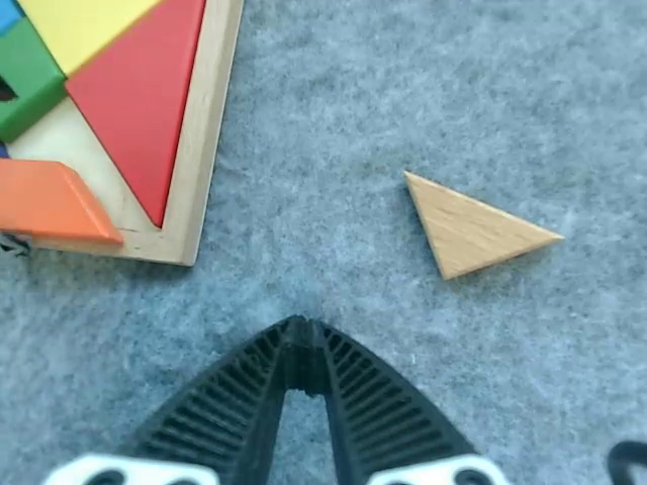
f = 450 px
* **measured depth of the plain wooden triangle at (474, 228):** 127 mm
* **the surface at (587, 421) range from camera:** 123 mm
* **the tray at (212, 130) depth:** 153 mm
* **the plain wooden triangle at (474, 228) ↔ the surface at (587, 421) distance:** 60 mm
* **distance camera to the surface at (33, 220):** 144 mm
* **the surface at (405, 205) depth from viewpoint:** 140 mm
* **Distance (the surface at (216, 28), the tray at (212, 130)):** 36 mm
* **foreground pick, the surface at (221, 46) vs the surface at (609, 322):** the surface at (609, 322)
